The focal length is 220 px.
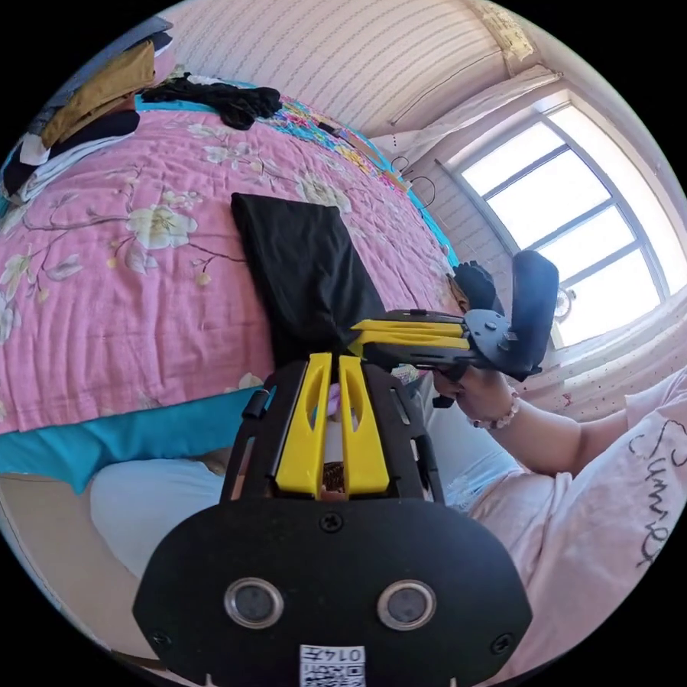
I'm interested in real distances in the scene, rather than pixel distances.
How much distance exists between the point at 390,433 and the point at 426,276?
0.714 metres

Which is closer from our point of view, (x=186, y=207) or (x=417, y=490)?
(x=417, y=490)

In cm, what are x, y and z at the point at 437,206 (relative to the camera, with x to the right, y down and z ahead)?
(91.2, -133.1, 174.0)

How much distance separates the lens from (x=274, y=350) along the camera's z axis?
0.859 ft

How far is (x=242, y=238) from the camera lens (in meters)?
0.282

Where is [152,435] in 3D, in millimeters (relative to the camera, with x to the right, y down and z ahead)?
(-198, 93, 155)

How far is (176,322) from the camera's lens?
0.191 metres

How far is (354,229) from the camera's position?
1.648 ft

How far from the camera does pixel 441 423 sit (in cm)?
45.0

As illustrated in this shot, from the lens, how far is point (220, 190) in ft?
0.955

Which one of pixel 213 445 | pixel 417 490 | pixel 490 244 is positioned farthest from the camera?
pixel 490 244

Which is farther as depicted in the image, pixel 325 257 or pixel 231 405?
pixel 325 257

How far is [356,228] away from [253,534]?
0.588 meters

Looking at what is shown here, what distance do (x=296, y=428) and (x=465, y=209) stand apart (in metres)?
2.248

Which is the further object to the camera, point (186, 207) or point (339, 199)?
point (339, 199)

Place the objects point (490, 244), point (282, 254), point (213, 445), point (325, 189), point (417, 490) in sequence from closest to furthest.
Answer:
1. point (417, 490)
2. point (213, 445)
3. point (282, 254)
4. point (325, 189)
5. point (490, 244)

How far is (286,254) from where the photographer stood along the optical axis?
31.2 centimetres

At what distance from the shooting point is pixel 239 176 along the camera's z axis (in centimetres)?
33.7

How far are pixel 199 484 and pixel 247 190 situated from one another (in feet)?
1.600

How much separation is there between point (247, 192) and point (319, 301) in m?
0.283

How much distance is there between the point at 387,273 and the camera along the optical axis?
50.7 centimetres

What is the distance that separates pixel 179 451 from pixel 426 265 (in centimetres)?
83.2

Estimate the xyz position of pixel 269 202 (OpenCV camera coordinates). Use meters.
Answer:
(-0.133, -0.257, 0.331)
